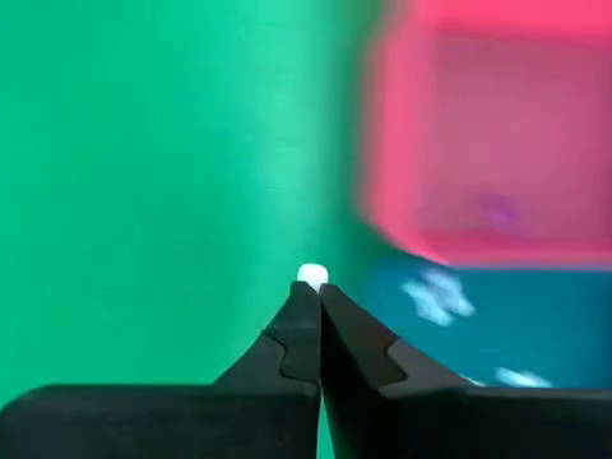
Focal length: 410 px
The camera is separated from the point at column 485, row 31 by 23.1 centimeters.
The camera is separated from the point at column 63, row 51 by 19.1 centimeters.
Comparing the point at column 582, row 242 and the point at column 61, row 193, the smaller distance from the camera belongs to the point at column 61, row 193.
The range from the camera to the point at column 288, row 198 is 22.3 centimeters.
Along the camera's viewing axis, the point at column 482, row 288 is 25.2 centimeters out.
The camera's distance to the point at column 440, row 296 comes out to 24.7 centimeters.
